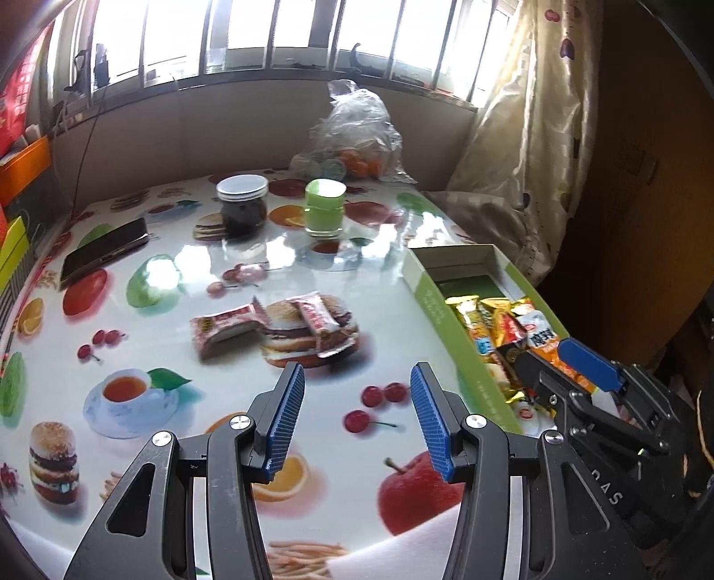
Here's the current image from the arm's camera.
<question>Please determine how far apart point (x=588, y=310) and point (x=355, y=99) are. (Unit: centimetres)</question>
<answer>92.8 centimeters.</answer>
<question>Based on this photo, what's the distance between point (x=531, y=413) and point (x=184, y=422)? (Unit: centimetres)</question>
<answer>30.4 centimeters.</answer>
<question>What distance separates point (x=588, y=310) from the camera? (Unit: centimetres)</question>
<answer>68.0 centimeters.</answer>
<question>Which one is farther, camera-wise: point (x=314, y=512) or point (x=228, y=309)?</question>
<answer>Point (x=228, y=309).</answer>
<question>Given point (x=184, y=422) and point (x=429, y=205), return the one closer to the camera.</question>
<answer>Point (x=184, y=422).</answer>
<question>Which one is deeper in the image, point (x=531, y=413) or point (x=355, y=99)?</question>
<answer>Point (x=355, y=99).</answer>
